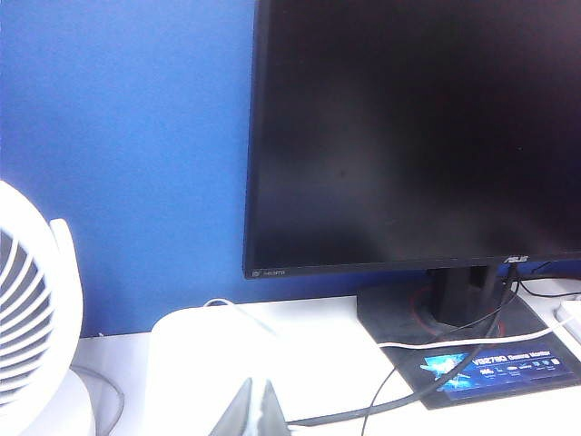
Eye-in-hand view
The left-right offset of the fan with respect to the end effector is 6.7 inches to the left.
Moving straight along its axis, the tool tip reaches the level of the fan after 6.3 inches.
